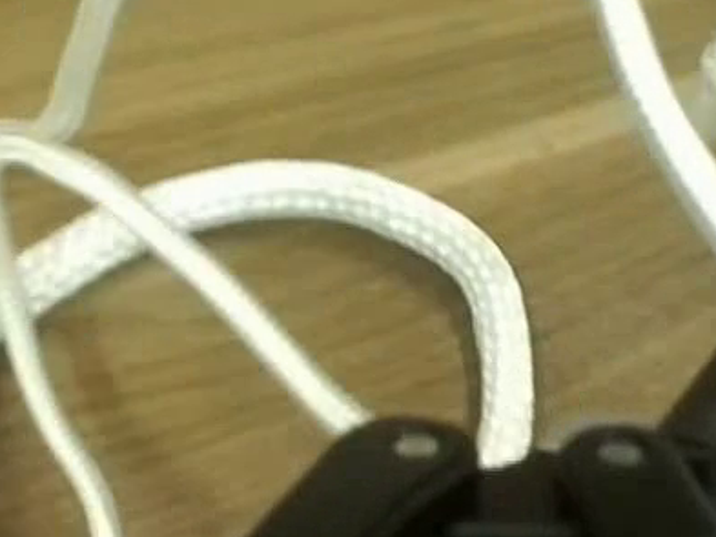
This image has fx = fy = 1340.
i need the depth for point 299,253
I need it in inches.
Point 299,253 has a depth from the camera of 13.5 inches.
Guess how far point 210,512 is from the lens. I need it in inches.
Looking through the camera, point 210,512 is about 13.4 inches away.
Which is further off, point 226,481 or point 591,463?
Of point 226,481 and point 591,463, the one with the larger depth is point 226,481.
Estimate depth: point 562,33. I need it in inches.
The depth of point 562,33 is 14.3 inches.
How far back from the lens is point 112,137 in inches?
The range from the camera to point 112,137 is 12.7 inches.
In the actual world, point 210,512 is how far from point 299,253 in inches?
Between point 210,512 and point 299,253, the distance is 2.6 inches.
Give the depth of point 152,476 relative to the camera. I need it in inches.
Point 152,476 has a depth from the camera of 13.2 inches.
